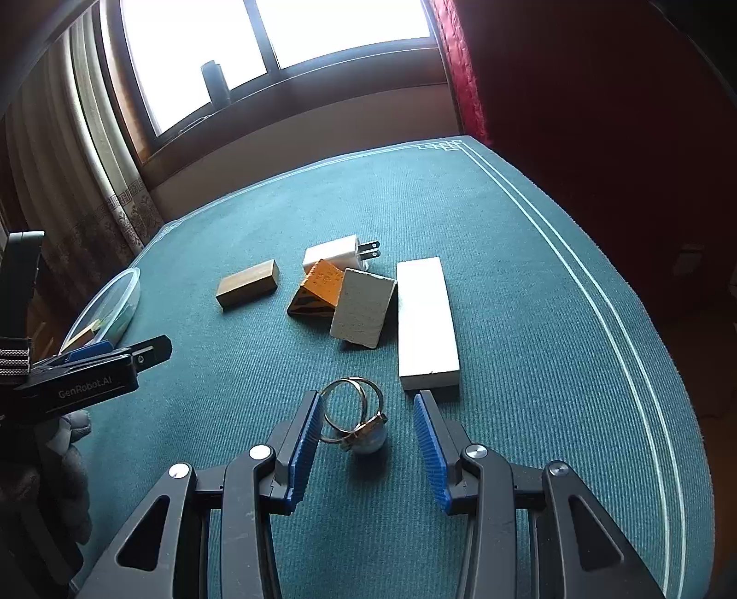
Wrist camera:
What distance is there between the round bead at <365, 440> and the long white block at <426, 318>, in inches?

2.9 in

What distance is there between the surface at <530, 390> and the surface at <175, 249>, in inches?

21.5 in

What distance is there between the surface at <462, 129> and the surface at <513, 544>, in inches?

29.4 in

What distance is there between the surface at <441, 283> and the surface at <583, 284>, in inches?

4.2 in

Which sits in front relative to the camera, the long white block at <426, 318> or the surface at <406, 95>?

the long white block at <426, 318>

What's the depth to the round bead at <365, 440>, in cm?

11.6 cm

